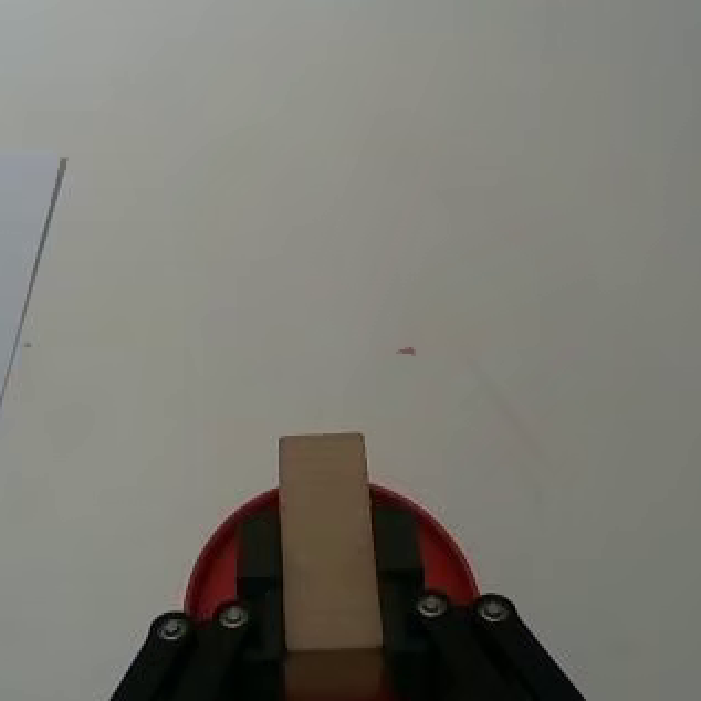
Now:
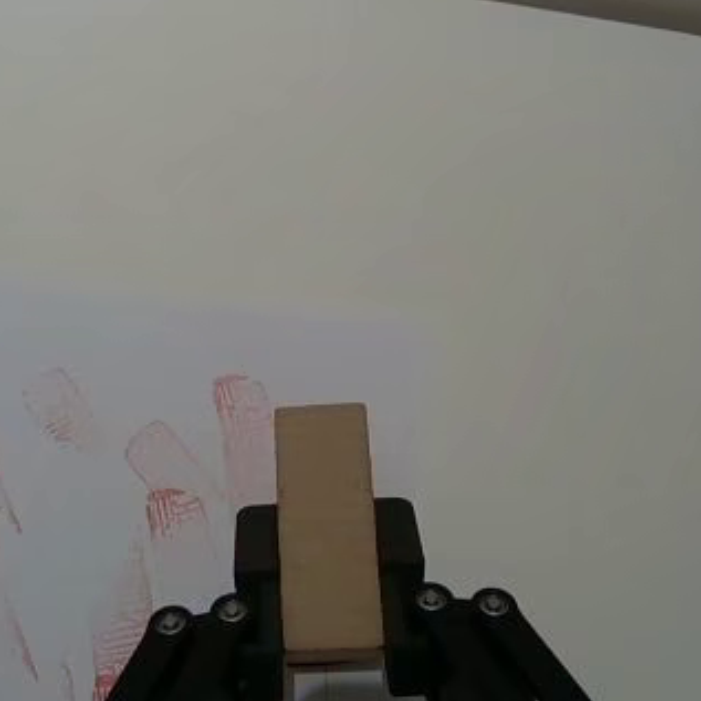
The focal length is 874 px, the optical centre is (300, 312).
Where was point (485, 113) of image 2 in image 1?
[110, 67]
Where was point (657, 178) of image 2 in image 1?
[228, 92]
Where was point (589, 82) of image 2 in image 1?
[188, 41]
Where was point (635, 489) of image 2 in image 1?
[182, 268]
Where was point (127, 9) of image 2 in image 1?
out of view
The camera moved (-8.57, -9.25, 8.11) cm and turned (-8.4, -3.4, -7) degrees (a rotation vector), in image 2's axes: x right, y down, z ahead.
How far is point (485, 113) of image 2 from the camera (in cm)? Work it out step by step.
Match in image 1: (110, 67)
Lens distortion: small
With the camera's turn undone = (110, 67) rotated by (8.4, 3.4, 7) degrees = (195, -94)
Parallax in x = 195 − 485 = -290 px
Pixels from centre = 195 − 300 = -105 px
Depth = (focal length × move right − pixels from centre × move ahead) ÷ parallax = (874 × (-8.57) − (-105) × 8.11) ÷ (-290) = (-7490.18 − (-851.55)) ÷ (-290) = -6638.63 ÷ (-290) = 22.9 cm
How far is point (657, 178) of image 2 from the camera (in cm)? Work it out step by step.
Match in image 1: (228, 92)
Lens distortion: small
With the camera's turn undone = (228, 92) rotated by (8.4, 3.4, 7) degrees = (314, -54)
Parallax in x = 314 − 657 = -343 px
Pixels from centre = 314 − 300 = 14 px
Depth = (focal length × move right − pixels from centre × move ahead) ÷ parallax = (874 × (-8.57) − 14 × 8.11) ÷ (-343) = (-7490.18 − 113.54) ÷ (-343) = -7603.72 ÷ (-343) = 22.2 cm
